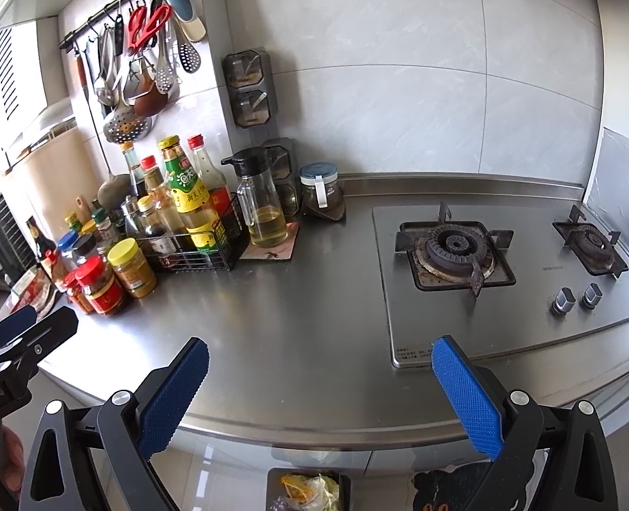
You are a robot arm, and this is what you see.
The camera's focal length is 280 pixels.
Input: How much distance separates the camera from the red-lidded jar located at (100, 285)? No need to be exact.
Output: Roughly 16 inches
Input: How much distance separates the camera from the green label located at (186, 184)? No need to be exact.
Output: Roughly 17 inches
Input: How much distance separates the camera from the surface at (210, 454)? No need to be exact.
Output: Roughly 28 inches
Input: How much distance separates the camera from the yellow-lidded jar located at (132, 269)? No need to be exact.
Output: Roughly 18 inches
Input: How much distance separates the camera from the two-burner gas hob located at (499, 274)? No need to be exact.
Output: Roughly 16 inches
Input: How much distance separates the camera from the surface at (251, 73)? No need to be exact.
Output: Roughly 18 inches
